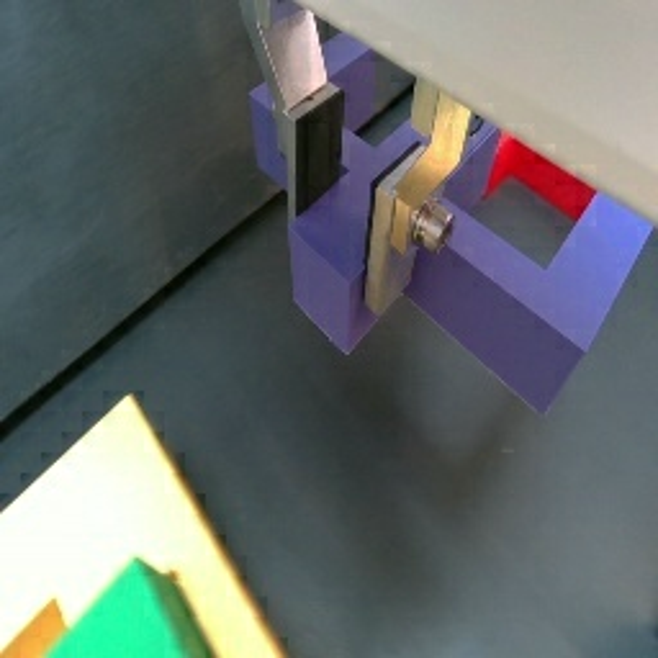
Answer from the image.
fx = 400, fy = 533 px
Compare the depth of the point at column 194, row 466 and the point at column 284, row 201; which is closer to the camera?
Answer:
The point at column 194, row 466.
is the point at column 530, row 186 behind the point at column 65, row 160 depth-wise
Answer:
Yes.
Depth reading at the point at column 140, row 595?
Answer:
11.0 centimetres.
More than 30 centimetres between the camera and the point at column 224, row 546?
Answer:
No.
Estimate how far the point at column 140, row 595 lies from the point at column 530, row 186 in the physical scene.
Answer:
30.4 centimetres.
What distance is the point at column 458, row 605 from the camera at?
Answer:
17.7 centimetres.
